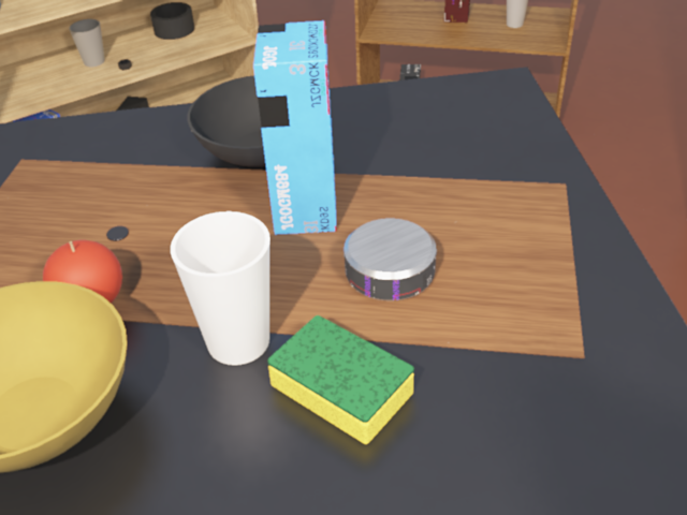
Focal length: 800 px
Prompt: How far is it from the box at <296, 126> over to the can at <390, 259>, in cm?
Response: about 14.8 centimeters

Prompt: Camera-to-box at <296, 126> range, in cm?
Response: about 72.9 centimeters

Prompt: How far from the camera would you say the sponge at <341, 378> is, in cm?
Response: about 63.0 centimeters

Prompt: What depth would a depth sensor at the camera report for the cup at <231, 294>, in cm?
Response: about 61.8 centimeters

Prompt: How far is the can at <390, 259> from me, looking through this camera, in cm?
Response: about 72.7 centimeters

